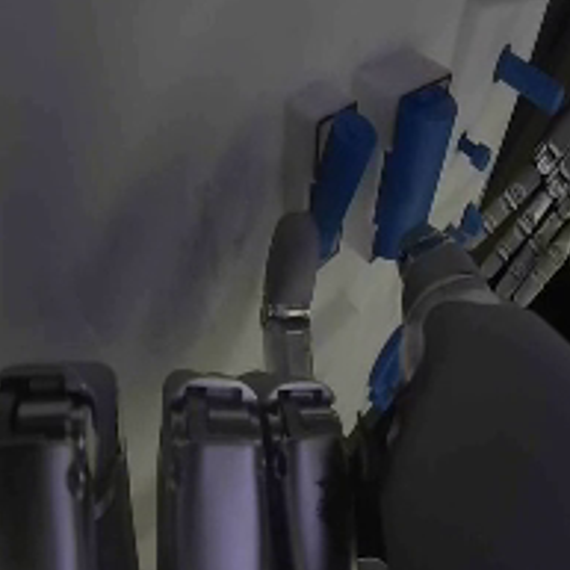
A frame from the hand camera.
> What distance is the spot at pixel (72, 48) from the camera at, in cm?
7.7 cm
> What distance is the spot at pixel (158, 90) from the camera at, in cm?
9.8 cm
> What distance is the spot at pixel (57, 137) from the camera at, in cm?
8.5 cm
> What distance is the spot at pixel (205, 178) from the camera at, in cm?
12.4 cm
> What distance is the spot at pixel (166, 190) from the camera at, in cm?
11.6 cm
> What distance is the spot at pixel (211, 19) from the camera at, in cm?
9.7 cm
